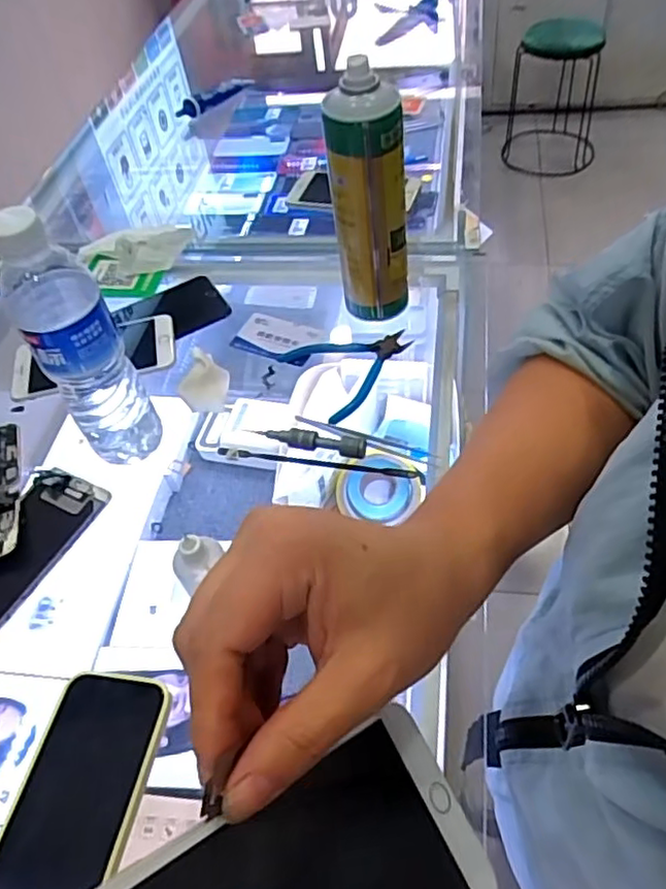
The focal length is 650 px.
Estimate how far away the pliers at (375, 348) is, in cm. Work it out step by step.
Edge pixels: (274, 359), (412, 342)
Real size across the view ≈ 13.0 cm
Size in the image = sqrt((412 - 274)^2 + (359 - 342)^2) = 139 px
Depth = focal length * real size / size in the image = 650 * 13.0 / 139 = 60.8 cm
